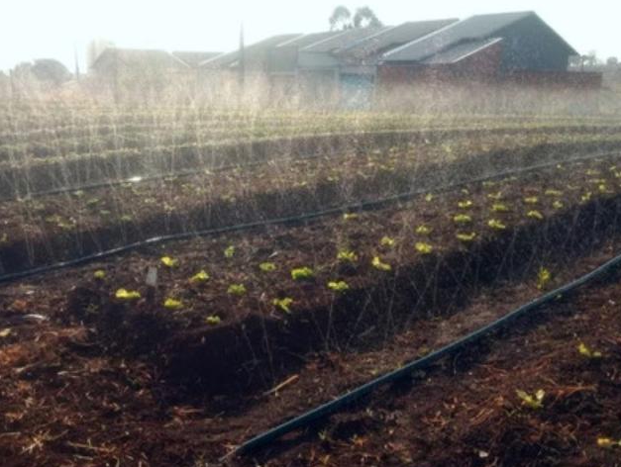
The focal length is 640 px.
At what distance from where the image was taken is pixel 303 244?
663 cm

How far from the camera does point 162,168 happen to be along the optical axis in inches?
419

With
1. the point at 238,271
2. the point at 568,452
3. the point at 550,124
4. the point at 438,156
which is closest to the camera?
the point at 568,452

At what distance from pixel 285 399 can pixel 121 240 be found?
3735 millimetres

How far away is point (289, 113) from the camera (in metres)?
21.0

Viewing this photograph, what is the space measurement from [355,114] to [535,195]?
1434 centimetres

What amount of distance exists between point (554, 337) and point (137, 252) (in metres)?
4.10

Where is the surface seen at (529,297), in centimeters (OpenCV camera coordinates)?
(189, 55, 553)

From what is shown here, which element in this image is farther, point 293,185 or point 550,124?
point 550,124

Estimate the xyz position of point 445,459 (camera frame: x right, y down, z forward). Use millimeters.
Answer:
(710, 1193, 3336)

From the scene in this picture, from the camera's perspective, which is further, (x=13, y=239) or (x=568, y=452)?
(x=13, y=239)

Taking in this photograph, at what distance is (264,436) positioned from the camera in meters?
3.61

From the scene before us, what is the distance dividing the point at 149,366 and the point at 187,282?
45.6 inches

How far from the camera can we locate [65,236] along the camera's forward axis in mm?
6893

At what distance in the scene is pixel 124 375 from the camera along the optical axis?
14.4 feet

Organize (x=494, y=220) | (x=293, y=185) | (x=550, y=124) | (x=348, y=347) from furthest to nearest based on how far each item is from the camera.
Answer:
(x=550, y=124)
(x=293, y=185)
(x=494, y=220)
(x=348, y=347)

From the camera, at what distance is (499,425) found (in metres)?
3.49

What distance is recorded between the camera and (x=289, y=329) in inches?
192

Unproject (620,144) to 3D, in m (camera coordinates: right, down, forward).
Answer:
(6.45, -1.84, 13.46)

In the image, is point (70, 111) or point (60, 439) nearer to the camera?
point (60, 439)

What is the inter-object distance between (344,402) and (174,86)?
2711 cm

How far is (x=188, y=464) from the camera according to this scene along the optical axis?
11.5ft

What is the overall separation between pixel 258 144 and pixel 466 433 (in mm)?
9743
